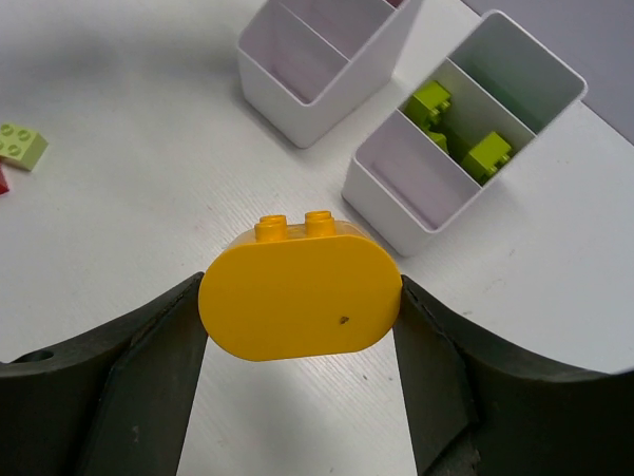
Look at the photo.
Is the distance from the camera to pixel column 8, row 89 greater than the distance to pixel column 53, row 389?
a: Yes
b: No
a
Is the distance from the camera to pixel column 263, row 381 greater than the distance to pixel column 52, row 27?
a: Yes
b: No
b
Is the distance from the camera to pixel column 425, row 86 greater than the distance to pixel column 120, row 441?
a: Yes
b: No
a
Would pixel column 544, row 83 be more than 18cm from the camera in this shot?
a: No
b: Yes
b
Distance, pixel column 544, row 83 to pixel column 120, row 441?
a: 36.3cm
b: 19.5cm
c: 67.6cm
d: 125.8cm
a
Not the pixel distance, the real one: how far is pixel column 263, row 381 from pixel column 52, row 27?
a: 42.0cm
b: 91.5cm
a
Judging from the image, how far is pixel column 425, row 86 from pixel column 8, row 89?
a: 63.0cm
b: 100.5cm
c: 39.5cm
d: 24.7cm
c
